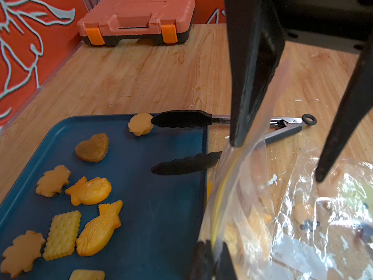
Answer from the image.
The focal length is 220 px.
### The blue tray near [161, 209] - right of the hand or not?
no

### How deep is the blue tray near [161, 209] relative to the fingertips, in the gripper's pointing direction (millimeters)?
146 millimeters

